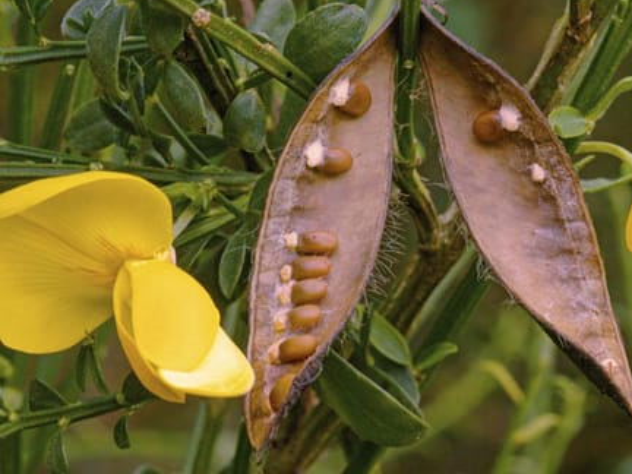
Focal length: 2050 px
Operator: What distance separates the open seed pod at (319,230) from the green leaf at (367,405)? I need it in millimetres.
Robot: 19
Operator: Is distance camera to the open seed pod at (319,230) smaller than 300 mm? Write 1 for yes and 0 for no.
Robot: 1
Operator: Depth estimate for the green leaf at (367,405), please. I need it in millimetres.
Robot: 199
Operator: Where along the depth axis is the surface at (223,351), counting from the camera? I need it in millimetres.
Robot: 178
Operator: What's the depth of the surface at (29,247) in this frame? I need it in millimetres.
Robot: 189
Operator: distance from camera to the surface at (375,348)? I need it in millimetres.
Robot: 211
